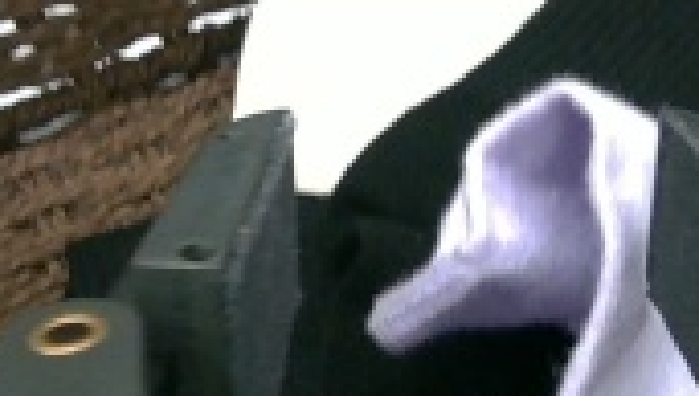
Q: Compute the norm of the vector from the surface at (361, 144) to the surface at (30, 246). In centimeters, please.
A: around 7.9 cm
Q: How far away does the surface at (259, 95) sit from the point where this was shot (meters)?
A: around 0.194 m
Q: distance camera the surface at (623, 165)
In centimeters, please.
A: around 9.5 cm
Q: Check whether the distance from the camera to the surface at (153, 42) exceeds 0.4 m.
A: no
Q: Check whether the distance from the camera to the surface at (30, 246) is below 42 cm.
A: yes
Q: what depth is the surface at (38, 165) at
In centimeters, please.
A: around 21.3 cm
